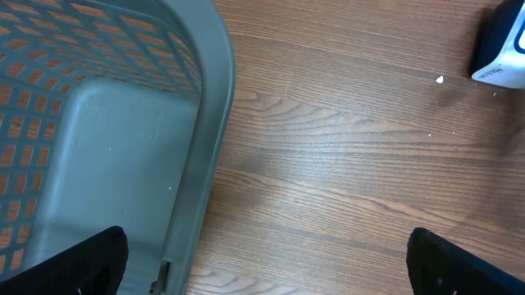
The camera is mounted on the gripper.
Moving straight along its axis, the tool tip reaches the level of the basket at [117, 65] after 26.7 centimetres.
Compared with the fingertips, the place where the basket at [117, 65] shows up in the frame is higher.
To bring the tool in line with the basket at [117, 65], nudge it left.
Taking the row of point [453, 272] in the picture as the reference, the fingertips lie above it.
